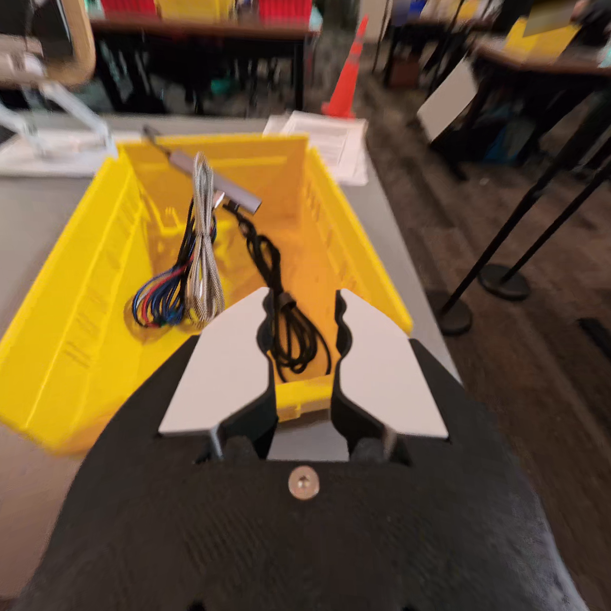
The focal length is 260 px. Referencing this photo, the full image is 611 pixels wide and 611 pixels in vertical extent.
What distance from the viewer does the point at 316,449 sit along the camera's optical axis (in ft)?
0.641

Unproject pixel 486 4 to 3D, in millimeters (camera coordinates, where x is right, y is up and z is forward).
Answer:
(2214, 3672, 3132)

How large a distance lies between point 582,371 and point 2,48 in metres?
1.748

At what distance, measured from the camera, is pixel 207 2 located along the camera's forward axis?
1216 mm

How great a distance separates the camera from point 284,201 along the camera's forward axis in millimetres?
355

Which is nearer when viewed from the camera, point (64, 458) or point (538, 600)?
point (538, 600)

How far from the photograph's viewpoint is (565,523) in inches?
29.26

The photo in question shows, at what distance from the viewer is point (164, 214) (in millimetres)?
331

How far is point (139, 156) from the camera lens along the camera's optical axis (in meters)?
0.283

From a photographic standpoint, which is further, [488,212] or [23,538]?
[488,212]

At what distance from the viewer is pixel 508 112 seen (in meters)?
2.020

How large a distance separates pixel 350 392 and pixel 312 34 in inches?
70.16

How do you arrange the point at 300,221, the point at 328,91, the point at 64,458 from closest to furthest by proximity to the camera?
the point at 64,458 < the point at 300,221 < the point at 328,91

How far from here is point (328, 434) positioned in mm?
202

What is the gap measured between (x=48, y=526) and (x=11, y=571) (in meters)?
0.022

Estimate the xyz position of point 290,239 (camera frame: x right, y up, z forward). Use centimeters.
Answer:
(-2.1, 8.8, 34.3)

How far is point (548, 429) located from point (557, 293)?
76.3 centimetres

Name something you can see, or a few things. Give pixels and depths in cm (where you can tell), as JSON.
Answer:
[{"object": "orange cone", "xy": [347, 79], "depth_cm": 241.7}, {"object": "black cable", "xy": [291, 330]}, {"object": "yellow bin", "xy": [82, 297], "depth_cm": 18.1}, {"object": "grey braided cable", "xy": [203, 264]}, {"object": "grey table", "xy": [26, 214], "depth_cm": 35.6}, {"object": "grey hub", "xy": [218, 185], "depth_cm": 25.2}]
